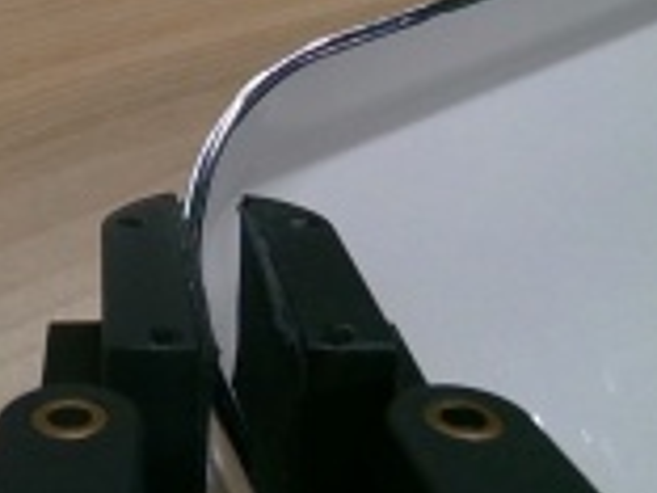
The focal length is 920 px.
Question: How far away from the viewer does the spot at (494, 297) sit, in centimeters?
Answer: 20 centimeters

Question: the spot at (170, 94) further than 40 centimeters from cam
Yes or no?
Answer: no

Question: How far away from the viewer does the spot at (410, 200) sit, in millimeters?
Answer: 197 millimeters

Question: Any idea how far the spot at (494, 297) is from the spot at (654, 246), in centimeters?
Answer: 4 centimeters

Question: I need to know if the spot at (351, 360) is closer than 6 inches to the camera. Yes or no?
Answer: yes

